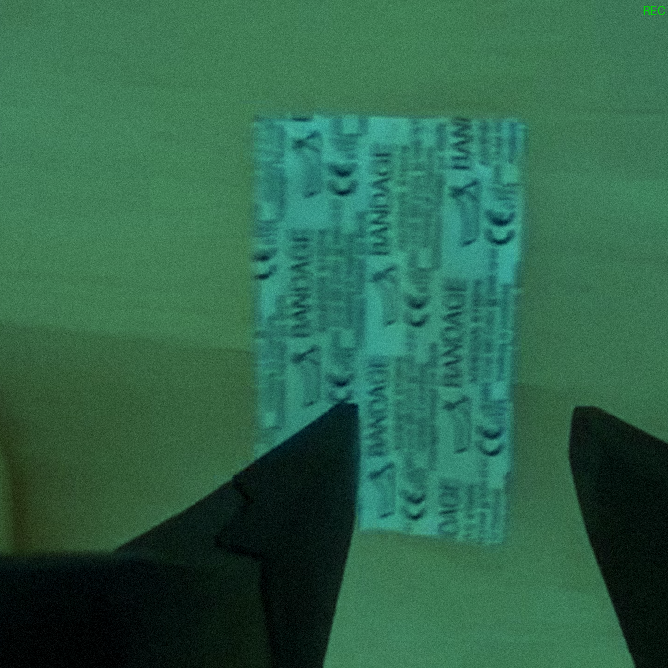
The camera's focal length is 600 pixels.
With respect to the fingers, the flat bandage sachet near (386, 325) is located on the left.
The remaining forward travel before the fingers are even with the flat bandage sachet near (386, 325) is 0.025 metres.
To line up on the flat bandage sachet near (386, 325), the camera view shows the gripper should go up.
